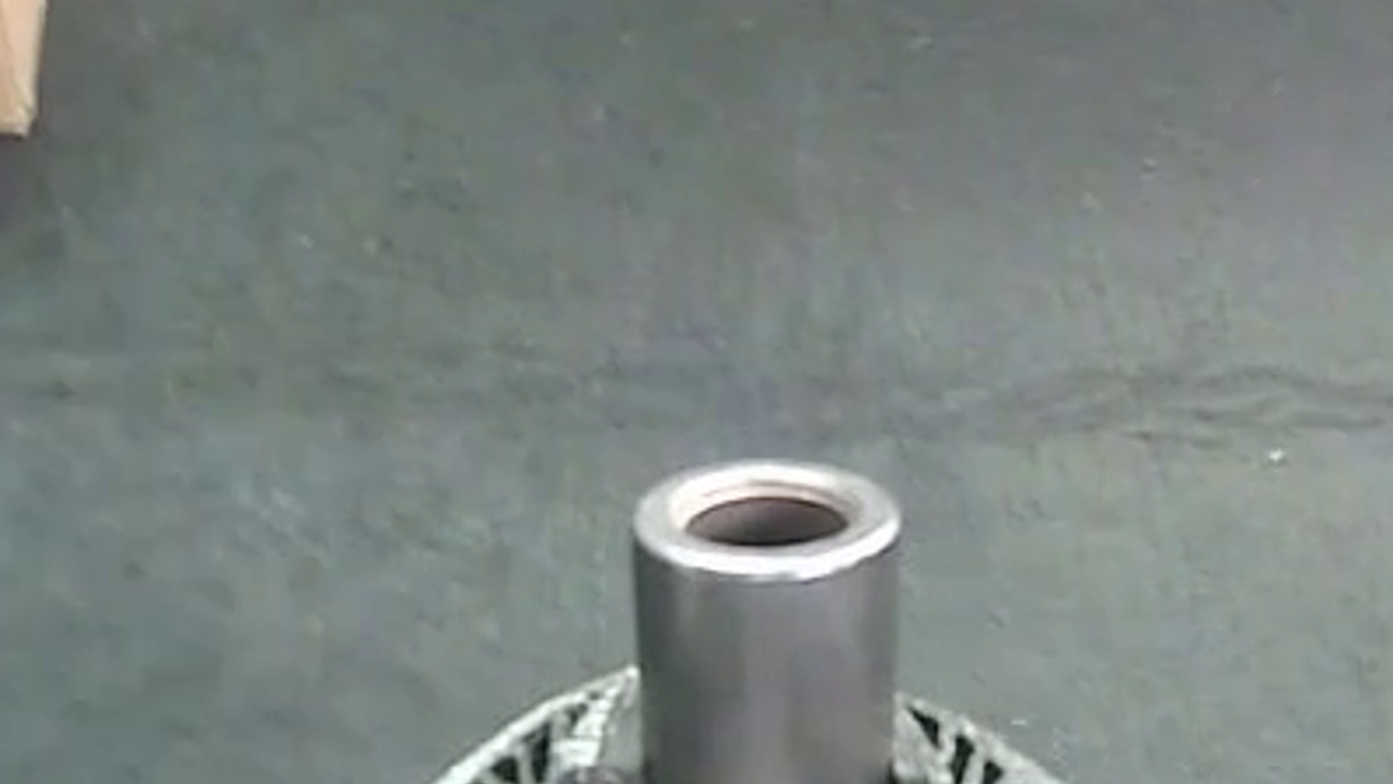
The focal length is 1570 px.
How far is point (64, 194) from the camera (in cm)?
24.2
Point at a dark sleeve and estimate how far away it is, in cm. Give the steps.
Position in the image: (771, 642)
Edge pixels: (642, 728), (894, 728)
Apparent span = 894 - 642 = 252 px
True span ≈ 1.9 cm
Distance from the camera = focal length × true span / apparent span = 1570 × 1.9 / 252 = 11.8 cm
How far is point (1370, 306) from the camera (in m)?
0.30
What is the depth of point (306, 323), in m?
0.24
